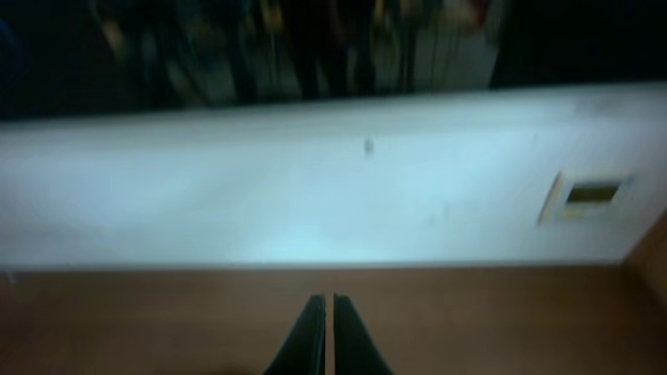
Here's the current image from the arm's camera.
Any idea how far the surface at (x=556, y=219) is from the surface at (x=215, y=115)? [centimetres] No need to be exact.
70cm

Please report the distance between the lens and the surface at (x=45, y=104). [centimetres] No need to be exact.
62cm

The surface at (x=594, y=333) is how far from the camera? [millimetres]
643mm

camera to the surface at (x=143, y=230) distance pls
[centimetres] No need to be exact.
78cm

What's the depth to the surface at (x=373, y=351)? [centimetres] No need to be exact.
6cm

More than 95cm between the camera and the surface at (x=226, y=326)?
No

